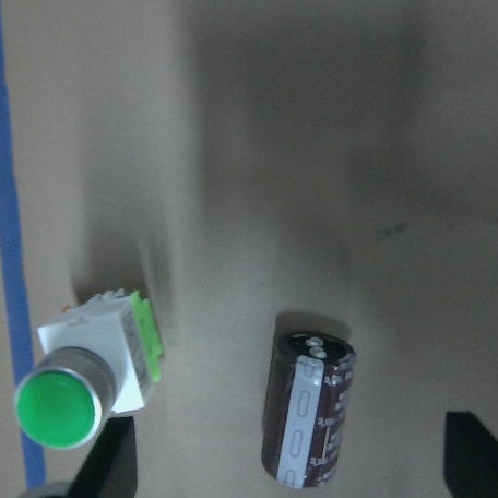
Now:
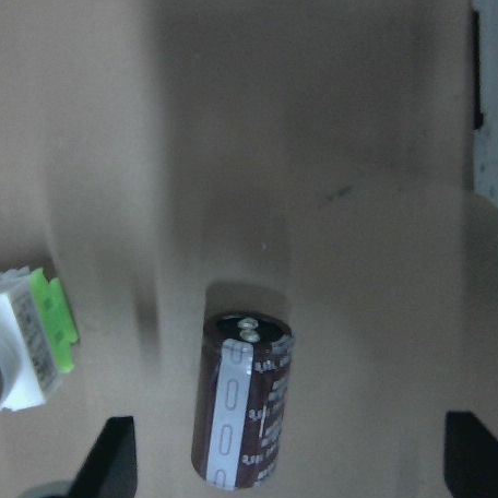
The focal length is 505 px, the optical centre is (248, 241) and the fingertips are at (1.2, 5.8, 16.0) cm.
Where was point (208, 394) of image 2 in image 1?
[281, 403]
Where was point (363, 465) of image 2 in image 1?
[412, 471]
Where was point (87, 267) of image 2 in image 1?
[173, 289]
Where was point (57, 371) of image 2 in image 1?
[150, 380]
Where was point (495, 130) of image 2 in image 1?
out of view
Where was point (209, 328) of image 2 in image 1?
[281, 345]
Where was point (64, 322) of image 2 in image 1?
[153, 337]
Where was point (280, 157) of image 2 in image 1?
[343, 197]
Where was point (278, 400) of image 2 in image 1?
[342, 410]
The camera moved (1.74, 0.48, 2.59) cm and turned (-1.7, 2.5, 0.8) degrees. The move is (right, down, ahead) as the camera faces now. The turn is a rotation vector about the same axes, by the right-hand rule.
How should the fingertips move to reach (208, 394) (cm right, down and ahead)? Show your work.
Same point in image 1: (281, 403)
Lens distortion: small
With the camera's turn undone = (281, 403) rotated by (1.7, -2.5, -0.8) degrees = (261, 386)
Disparity in x = 261 - 208 = 53 px
Pixels from centre = 261 - 248 = 13 px
Depth = (focal length * move right - pixels from centre * move ahead) / disparity = (505 * 1.74 - 13 * 2.59) / 53 = (878.7 - 33.67) / 53 = 845.03 / 53 = 15.9 cm
Right of the camera = (x - centre x) * depth / focal length = (208 - 248) * 15.9 / 505 = -1.3 cm
Down from the camera = (y - centre y) * depth / focal length = (394 - 241) * 15.9 / 505 = 4.8 cm
Offset = (right, down, depth) - fingertips = (-1.3, 4.8, 15.9) - (1.2, 5.8, 16.0) = (-2.5, -1.0, -0.1) cm
Is that point where the fingertips would close? maybe
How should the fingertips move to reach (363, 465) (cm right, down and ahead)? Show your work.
Same point in image 1: (412, 471)
Lens distortion: small
With the camera's turn undone = (412, 471) rotated by (1.7, -2.5, -0.8) degrees = (389, 448)
Disparity in x = 389 - 363 = 26 px
Pixels from centre = 389 - 248 = 141 px
Depth = (focal length * move right - pixels from centre * move ahead) / disparity = (505 * 1.74 - 141 * 2.59) / 26 = (878.7 - 365.19) / 26 = 513.51 / 26 = 19.8 cm
Right of the camera = (x - centre x) * depth / focal length = (363 - 248) * 19.8 / 505 = 4.5 cm
Down from the camera = (y - centre y) * depth / focal length = (465 - 241) * 19.8 / 505 = 8.8 cm
Offset = (right, down, depth) - fingertips = (4.5, 8.8, 19.8) - (1.2, 5.8, 16.0) = (3.3, 3.0, 3.8) cm
Is that point where the fingertips would close? no
